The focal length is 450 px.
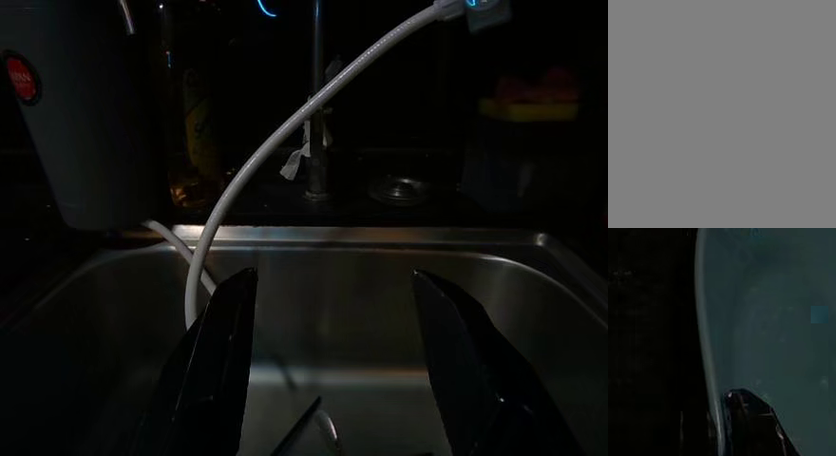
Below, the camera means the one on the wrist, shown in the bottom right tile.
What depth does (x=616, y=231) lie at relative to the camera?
15.2cm

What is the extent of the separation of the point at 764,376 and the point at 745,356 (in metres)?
0.010

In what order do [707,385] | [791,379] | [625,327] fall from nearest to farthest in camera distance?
1. [707,385]
2. [625,327]
3. [791,379]

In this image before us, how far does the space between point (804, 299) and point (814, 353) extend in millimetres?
25

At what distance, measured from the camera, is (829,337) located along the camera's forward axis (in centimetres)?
20.9

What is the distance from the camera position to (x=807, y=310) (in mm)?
201

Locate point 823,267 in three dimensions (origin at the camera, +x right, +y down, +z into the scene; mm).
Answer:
(47, -34, 211)

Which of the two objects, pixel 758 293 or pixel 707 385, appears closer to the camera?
pixel 707 385

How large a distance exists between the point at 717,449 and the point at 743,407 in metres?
0.013

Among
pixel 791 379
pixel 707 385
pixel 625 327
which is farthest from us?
pixel 791 379

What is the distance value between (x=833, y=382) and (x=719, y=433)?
0.122 metres

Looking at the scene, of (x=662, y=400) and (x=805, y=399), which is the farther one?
(x=805, y=399)

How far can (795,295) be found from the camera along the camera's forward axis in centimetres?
19.5

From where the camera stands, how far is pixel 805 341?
19.1 centimetres

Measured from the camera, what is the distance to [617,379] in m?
0.132

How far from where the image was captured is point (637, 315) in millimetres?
146

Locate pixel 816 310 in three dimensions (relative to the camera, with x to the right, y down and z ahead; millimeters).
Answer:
(43, -14, 207)

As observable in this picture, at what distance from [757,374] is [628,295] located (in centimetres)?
5.1

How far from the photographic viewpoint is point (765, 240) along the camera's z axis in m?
0.173

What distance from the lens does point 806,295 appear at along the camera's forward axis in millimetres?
203

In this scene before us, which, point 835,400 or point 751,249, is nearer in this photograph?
point 751,249

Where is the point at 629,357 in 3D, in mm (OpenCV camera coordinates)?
(-29, 5, 138)

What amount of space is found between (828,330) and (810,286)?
22mm
